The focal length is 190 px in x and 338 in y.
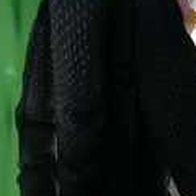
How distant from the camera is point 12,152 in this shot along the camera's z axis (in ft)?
4.433

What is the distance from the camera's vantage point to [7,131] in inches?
51.01

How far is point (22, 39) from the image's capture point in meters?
1.198

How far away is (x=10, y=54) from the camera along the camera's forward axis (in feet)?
3.860
